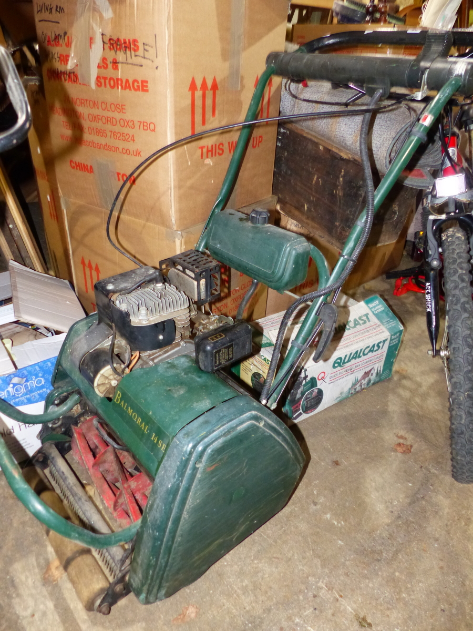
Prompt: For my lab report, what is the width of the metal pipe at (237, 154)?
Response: 0.020 meters

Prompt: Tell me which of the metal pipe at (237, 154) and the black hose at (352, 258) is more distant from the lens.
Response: The metal pipe

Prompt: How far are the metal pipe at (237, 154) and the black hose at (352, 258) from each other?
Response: 0.376 meters

